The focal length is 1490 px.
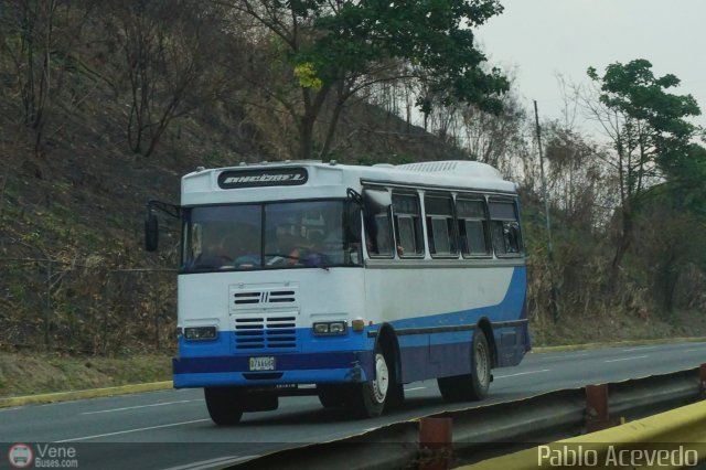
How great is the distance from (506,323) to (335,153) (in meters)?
25.1

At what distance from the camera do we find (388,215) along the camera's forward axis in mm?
19109

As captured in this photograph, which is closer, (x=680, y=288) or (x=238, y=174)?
(x=238, y=174)

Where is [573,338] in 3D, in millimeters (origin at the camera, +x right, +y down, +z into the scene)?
(8160, 3824, 55156)

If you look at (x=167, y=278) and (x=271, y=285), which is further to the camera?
(x=167, y=278)

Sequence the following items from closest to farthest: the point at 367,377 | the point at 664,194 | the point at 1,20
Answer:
the point at 367,377
the point at 1,20
the point at 664,194

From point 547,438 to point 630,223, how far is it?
56.6m

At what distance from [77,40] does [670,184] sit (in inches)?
1373

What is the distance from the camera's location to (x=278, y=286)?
17.9 m

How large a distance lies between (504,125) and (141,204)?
101 feet

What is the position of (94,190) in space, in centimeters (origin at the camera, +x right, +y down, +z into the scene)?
(-674, -116, 3878)

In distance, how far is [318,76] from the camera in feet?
118

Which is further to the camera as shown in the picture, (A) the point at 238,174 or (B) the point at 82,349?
(B) the point at 82,349

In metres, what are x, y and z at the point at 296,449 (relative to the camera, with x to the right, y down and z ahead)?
(-0.28, 1.07, 7.43)

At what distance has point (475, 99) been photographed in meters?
37.1

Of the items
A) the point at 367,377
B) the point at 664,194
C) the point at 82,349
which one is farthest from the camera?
the point at 664,194

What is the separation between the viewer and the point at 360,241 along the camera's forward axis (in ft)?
59.3

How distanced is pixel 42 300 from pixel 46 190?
6.42 metres

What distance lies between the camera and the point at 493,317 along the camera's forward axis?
22.4 m

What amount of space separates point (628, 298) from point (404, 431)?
57.3 meters

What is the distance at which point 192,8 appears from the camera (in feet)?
135

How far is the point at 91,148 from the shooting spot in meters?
41.2

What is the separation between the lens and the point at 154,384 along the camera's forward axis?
2780cm
